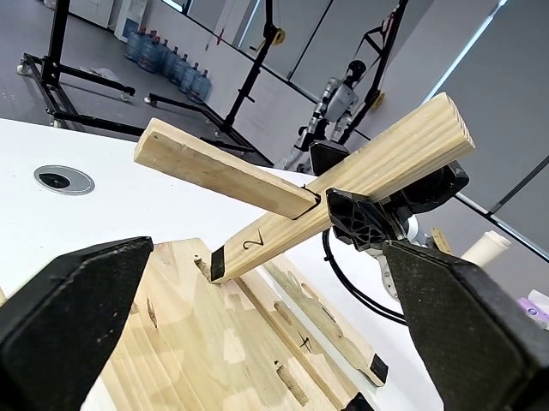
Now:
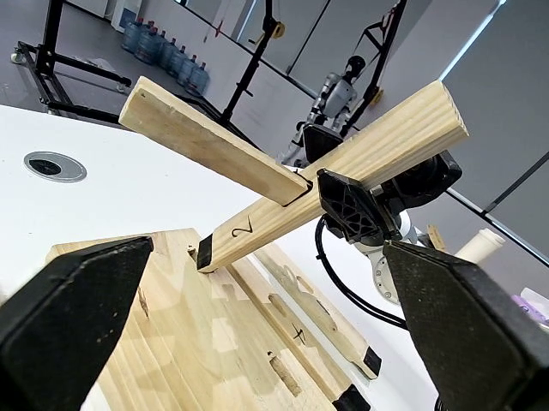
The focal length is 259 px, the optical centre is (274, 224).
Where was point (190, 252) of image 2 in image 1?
[196, 261]
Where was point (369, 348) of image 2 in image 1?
[375, 355]
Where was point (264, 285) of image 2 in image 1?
[269, 293]
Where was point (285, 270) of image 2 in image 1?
[289, 277]
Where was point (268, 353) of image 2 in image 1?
[275, 362]
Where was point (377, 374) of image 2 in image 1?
[383, 382]
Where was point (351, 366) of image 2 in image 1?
[358, 374]
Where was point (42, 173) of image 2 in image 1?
[51, 186]
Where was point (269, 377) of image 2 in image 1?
[276, 386]
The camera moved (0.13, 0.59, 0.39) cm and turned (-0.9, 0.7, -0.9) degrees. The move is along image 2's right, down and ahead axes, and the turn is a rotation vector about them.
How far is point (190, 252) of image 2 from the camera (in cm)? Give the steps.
In image 1: (196, 261)
Lens distortion: small
Without the rotation = (196, 261) rotated by (0.9, -0.7, 0.9) degrees = (192, 256)
Disparity in y = 256 − 252 = 4 px, too small to triangulate
Depth by eye ≈ 28.3 cm
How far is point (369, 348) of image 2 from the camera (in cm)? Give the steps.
In image 1: (375, 355)
Lens distortion: small
Without the rotation = (375, 355) rotated by (0.9, -0.7, 0.9) degrees = (369, 351)
Disparity in y = 351 − 348 = 3 px, too small to triangulate
Depth by eye ≈ 34.3 cm
